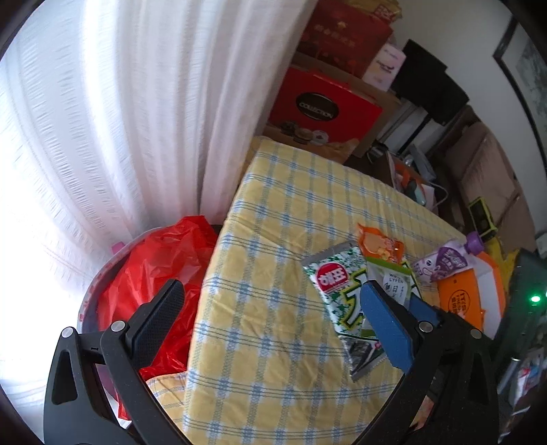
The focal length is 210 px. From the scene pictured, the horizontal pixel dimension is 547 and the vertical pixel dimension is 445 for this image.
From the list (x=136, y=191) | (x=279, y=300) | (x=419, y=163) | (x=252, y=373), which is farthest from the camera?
(x=419, y=163)

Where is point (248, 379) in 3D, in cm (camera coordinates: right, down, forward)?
(-2.0, 13.6, 14.3)

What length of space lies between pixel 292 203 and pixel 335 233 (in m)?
0.065

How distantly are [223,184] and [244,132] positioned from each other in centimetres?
10.0

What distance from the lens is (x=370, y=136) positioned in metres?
0.616

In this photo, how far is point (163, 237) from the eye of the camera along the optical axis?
11.87 inches

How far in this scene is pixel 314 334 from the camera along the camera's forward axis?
0.179 meters

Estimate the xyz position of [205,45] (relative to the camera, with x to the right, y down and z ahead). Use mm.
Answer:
(-58, -153, 130)

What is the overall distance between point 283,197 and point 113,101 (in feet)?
0.744

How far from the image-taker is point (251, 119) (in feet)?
0.757

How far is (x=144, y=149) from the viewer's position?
0.723 feet

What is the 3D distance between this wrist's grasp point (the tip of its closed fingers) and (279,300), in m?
0.071

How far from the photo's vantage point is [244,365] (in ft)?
0.491

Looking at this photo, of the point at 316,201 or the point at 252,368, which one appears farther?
the point at 316,201

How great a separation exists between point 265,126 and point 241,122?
35.6 cm

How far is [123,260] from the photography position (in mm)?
279

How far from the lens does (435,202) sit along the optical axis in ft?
2.372

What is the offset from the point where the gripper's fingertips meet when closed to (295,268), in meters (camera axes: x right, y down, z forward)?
(0.024, 0.014, 0.079)

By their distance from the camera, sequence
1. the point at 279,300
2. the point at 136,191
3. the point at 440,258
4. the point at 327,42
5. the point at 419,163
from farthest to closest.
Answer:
the point at 419,163 → the point at 327,42 → the point at 136,191 → the point at 440,258 → the point at 279,300

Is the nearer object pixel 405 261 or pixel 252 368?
pixel 252 368

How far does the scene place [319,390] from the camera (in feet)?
0.487

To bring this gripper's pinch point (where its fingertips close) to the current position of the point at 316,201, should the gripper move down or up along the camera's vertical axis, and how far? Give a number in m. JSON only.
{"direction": "up", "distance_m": 0.059}

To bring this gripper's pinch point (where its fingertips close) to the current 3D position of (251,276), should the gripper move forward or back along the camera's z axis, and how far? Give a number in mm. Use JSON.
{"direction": "forward", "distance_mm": 65}

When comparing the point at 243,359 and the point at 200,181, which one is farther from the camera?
the point at 200,181

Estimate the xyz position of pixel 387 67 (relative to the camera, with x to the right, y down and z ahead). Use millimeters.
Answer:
(348, -460, 438)

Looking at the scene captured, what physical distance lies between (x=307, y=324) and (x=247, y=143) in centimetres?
22.5

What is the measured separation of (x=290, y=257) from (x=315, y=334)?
0.083m
